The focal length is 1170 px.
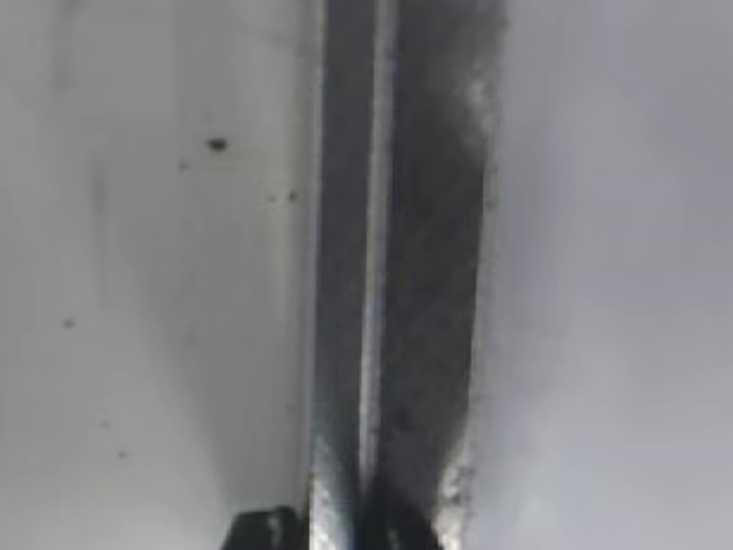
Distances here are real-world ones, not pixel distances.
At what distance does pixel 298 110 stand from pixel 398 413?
3.1 centimetres

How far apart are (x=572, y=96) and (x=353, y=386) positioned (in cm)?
3.4

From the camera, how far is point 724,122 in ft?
0.36

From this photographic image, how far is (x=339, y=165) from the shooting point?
0.354 feet

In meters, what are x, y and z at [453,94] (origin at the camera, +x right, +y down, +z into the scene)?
(0.008, -0.016, 0.106)

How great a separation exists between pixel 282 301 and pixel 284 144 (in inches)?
0.62

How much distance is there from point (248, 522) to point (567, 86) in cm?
5.0

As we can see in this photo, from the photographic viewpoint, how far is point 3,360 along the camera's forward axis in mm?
116

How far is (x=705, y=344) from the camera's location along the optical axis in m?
0.12

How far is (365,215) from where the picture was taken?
11.0cm

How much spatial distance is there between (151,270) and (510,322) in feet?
0.12

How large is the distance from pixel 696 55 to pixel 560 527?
0.05 m

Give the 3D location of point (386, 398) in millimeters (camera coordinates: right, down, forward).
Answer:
(2, 12, 115)

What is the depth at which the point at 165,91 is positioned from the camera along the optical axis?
105mm

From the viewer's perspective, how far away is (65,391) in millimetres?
117

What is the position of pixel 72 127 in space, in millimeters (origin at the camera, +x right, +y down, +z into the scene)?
(-27, -14, 107)

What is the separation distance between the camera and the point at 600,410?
118 millimetres

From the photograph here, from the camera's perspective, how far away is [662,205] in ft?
0.37
